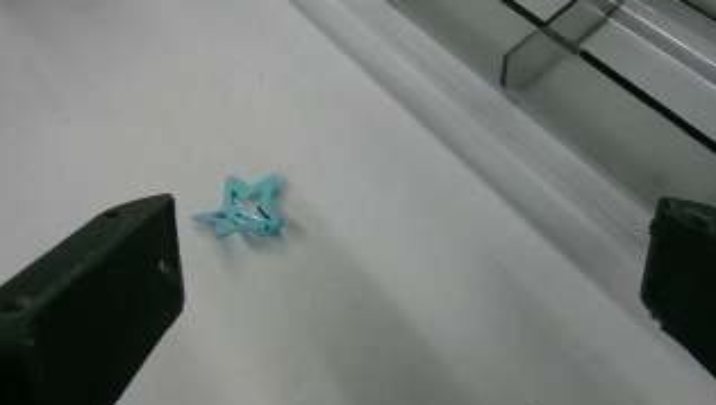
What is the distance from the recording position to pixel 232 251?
151 millimetres

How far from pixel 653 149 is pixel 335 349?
91 millimetres

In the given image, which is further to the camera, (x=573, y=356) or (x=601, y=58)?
(x=601, y=58)

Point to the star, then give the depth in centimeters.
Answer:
(244, 208), 15.5 centimeters

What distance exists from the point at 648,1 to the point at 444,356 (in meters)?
0.128

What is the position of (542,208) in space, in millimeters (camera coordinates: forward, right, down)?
(138, 52, 2)

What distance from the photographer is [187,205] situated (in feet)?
0.524

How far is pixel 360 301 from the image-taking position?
0.453ft

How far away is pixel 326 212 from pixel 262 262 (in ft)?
0.078

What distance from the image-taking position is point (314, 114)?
164 mm

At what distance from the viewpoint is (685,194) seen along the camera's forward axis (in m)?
0.107

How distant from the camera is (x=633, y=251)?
12.9 centimetres

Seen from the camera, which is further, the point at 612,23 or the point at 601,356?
the point at 612,23

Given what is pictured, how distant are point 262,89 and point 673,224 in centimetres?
13.3

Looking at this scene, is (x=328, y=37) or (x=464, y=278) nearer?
(x=464, y=278)

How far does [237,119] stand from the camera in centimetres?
16.9

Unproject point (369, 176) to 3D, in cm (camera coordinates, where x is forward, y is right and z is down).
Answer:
(15.2, 0.4, -0.8)

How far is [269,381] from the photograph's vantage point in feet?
0.441
